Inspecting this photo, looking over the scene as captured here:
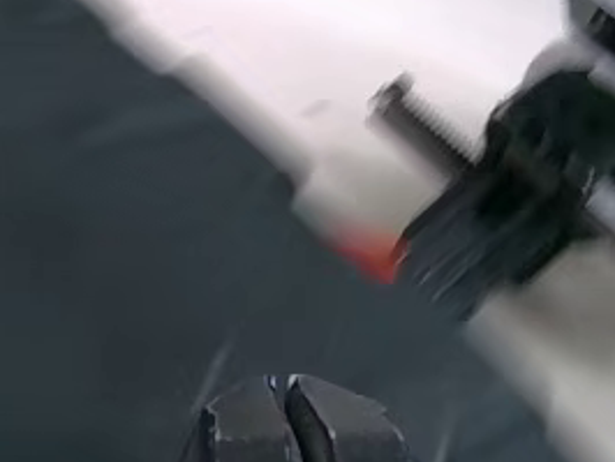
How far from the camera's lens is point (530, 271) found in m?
0.286

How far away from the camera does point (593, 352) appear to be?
29.1cm

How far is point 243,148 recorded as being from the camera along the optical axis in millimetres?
254

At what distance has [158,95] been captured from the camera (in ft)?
0.864
